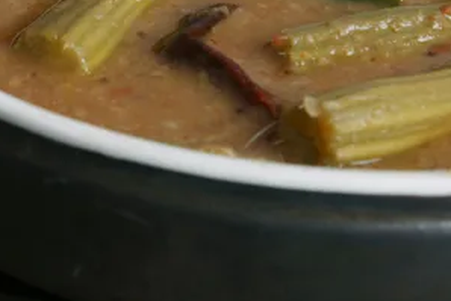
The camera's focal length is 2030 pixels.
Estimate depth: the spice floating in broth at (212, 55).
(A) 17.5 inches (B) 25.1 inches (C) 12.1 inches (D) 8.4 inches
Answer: (A) 17.5 inches
